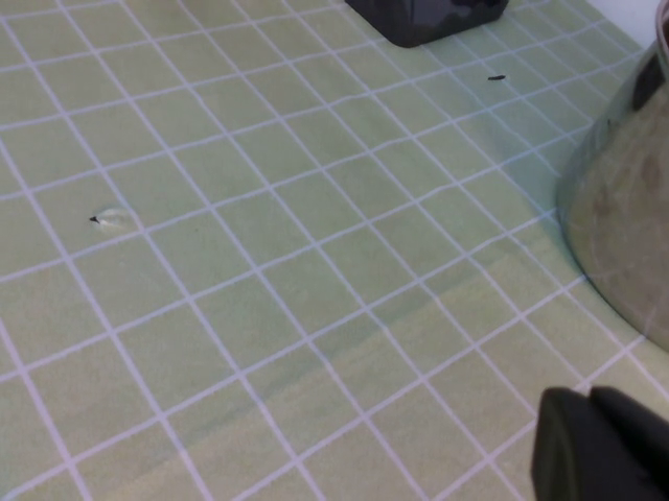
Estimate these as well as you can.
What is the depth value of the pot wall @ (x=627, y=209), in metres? Approximately 0.347 m.
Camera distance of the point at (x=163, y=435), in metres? Approximately 0.270 m.
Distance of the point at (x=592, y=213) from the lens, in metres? Approximately 0.375 m.
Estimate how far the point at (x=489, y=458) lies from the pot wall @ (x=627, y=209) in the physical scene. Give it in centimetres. Approximately 15.6 cm.
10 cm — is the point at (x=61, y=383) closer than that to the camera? Nope.
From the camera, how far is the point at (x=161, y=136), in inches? Approximately 14.4 in.
